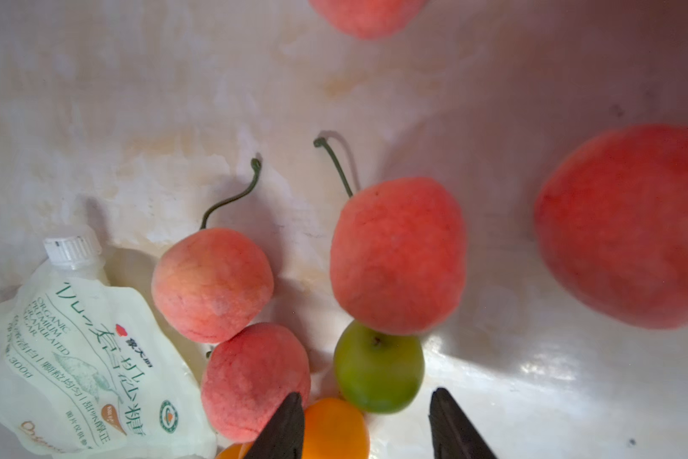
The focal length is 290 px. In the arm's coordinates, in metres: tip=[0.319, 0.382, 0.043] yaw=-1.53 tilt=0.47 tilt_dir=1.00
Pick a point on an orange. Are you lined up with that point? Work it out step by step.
Orange: pixel (332, 446)
Spot straight below the gripper: (364, 404)
Gap right in the image ~ -0.015 m
Gap up in the image ~ -0.024 m
Image right, in the arm's axes = (cos(yaw), sin(yaw)) = (cos(-1.53), sin(-1.53)) = (0.041, -0.999)
Image up, in the arm's axes = (-sin(yaw), cos(yaw)) = (0.999, 0.041)
Move = gap right * image right + gap up * image up = -0.015 * (0.041, -0.999) + (-0.024) * (0.999, 0.041) = (-0.025, 0.014) m
New position = tip + move = (0.319, 0.382) + (-0.025, 0.014) = (0.294, 0.396) m
Length of the move = sqrt((-0.025)**2 + 0.014**2) = 0.029 m
Lined up (within 0.02 m)? 0.029 >= 0.02, so no
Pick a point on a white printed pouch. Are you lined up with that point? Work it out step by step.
White printed pouch: pixel (80, 361)
Spot straight below the gripper: (364, 404)
Gap right in the image ~ -0.215 m
Gap up in the image ~ -0.045 m, after correcting for the viewing angle (in raw pixels, the point is above the landing spot)
Image right, in the arm's axes = (cos(yaw), sin(yaw)) = (cos(-1.53), sin(-1.53)) = (0.041, -0.999)
Image up, in the arm's axes = (-sin(yaw), cos(yaw)) = (0.999, 0.041)
Move = gap right * image right + gap up * image up = -0.215 * (0.041, -0.999) + (-0.045) * (0.999, 0.041) = (-0.054, 0.213) m
New position = tip + move = (0.319, 0.382) + (-0.054, 0.213) = (0.265, 0.595) m
Length of the move = sqrt((-0.054)**2 + 0.213**2) = 0.220 m
Lined up (within 0.02 m)? 0.220 >= 0.02, so no
